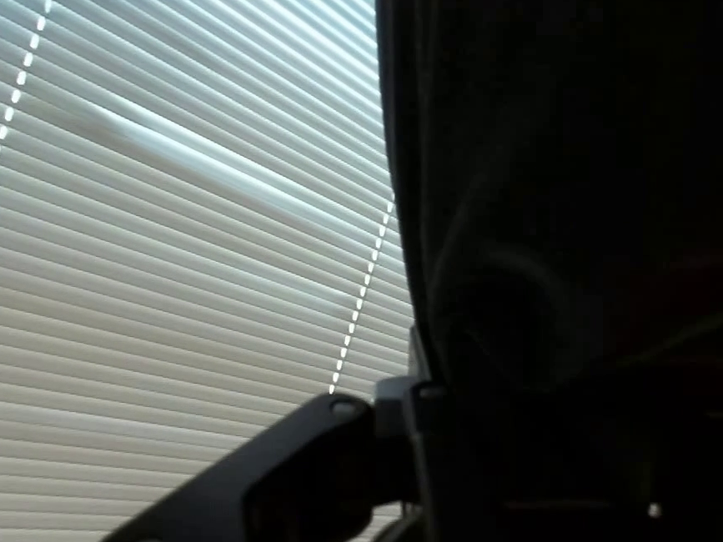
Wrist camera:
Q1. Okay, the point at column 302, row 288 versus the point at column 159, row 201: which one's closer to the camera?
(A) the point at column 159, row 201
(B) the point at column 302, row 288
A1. A

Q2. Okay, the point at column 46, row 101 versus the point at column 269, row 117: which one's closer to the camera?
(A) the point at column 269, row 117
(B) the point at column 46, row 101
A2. B

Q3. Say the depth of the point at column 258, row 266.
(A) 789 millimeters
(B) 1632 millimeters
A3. A

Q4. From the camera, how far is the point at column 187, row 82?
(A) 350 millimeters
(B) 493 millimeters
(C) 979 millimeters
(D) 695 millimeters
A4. D

